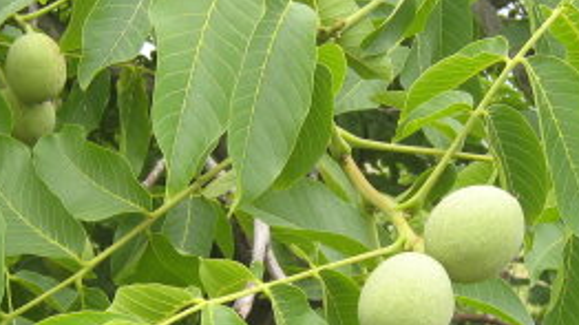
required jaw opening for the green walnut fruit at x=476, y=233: 1.8 in
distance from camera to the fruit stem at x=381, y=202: 29.3 in
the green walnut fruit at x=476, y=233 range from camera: 26.4 in
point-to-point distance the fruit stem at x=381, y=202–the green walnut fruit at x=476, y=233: 3.4 in
